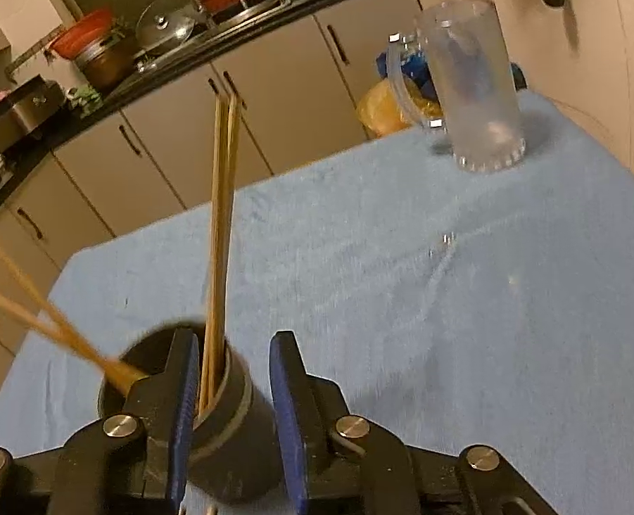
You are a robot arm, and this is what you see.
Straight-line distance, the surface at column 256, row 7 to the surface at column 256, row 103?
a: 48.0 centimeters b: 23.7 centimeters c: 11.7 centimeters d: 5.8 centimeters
a
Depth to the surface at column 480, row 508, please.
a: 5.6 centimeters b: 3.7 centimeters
a
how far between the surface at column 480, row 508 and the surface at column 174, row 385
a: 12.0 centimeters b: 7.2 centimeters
b
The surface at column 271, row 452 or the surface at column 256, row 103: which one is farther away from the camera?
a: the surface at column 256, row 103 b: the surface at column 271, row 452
a
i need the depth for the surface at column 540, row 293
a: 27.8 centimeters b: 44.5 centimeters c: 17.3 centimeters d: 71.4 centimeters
a
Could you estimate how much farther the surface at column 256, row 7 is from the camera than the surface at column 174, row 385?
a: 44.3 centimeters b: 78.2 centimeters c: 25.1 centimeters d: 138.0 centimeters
d
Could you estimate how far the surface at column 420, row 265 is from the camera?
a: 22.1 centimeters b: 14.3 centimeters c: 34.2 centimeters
c
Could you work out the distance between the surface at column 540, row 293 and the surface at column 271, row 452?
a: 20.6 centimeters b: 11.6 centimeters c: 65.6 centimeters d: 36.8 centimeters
a
